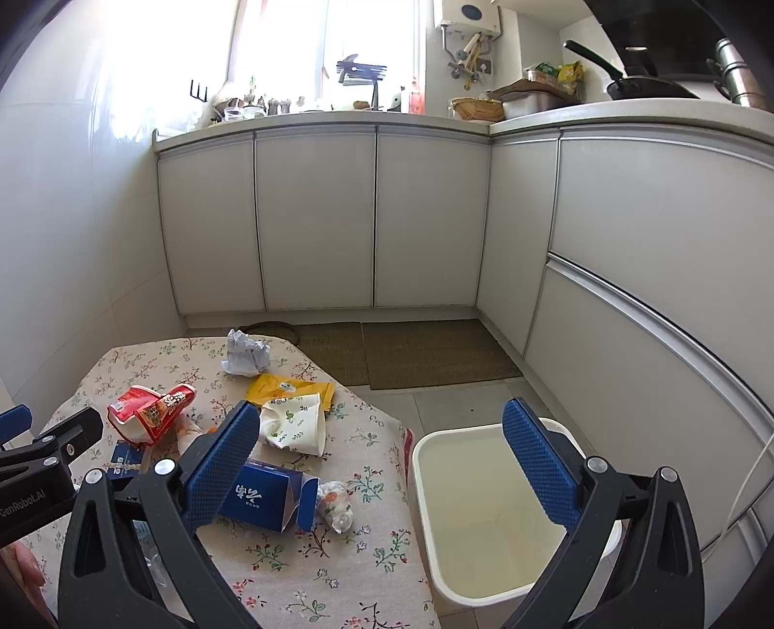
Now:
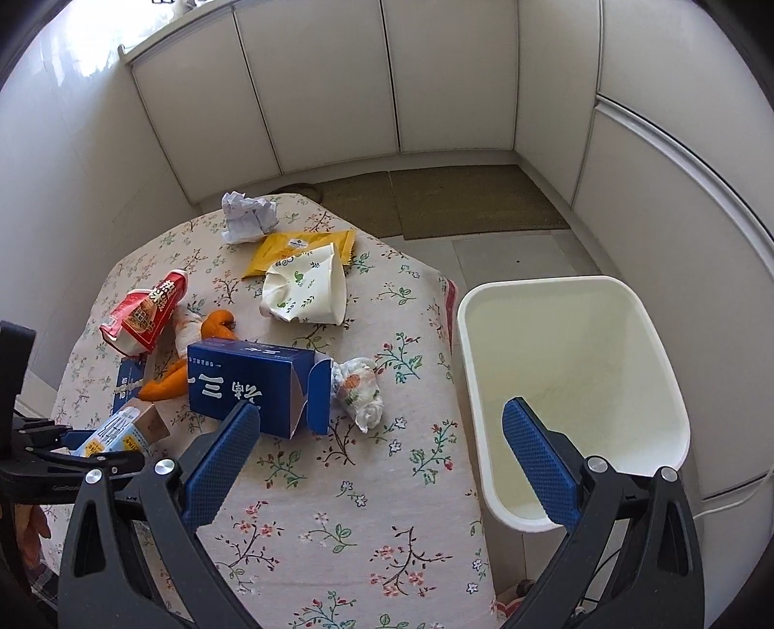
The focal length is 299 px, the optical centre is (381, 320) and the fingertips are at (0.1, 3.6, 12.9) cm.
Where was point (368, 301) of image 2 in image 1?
[343, 441]
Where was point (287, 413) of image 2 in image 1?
[280, 512]
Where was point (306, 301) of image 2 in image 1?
[296, 435]
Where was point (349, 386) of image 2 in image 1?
[328, 500]
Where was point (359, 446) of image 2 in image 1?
[333, 545]
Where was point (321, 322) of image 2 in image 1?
[305, 453]
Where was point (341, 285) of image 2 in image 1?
[323, 426]
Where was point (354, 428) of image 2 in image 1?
[330, 531]
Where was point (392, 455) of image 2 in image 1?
[359, 551]
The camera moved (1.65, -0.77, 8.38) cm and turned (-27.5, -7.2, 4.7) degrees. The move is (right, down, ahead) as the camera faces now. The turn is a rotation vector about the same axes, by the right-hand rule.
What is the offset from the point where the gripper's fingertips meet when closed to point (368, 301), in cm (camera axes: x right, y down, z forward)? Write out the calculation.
Same point in image 1: (343, 441)
Lens distortion: too large to triangulate
Estimated depth ~ 28.4 cm
Right of the camera = (x - centre x) * depth / focal length = (368 - 381) * 28.4 / 299 = -1.2 cm
Down from the camera = (y - centre y) * depth / focal length = (301 - 320) * 28.4 / 299 = -1.8 cm
From the fingertips = (right, down, depth) - fingertips = (-1.2, -1.8, 28.4) - (0.1, 3.6, 12.9) = (-1.3, -5.4, 15.5) cm
Between the fingers? no
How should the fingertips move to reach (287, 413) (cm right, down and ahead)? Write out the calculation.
Same point in image 1: (280, 512)
Lens distortion: too large to triangulate
Estimated depth ~ 18.5 cm
Right of the camera ~ -6.3 cm
Down from the camera ~ 6.2 cm
From the fingertips = (right, down, depth) - fingertips = (-6.3, 6.2, 18.5) - (0.1, 3.6, 12.9) = (-6.4, 2.6, 5.6) cm
Between the fingers? no
